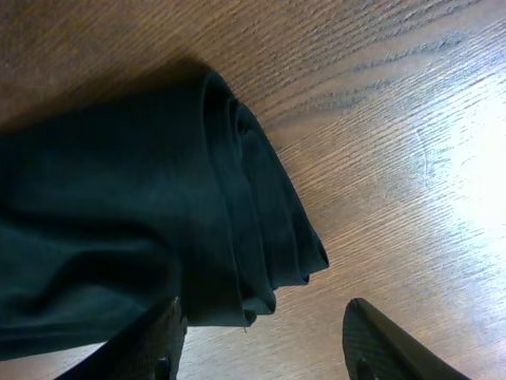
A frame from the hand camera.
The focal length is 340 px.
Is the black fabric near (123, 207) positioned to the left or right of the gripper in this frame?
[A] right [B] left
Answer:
[B] left
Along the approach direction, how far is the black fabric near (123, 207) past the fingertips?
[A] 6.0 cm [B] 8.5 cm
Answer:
[B] 8.5 cm
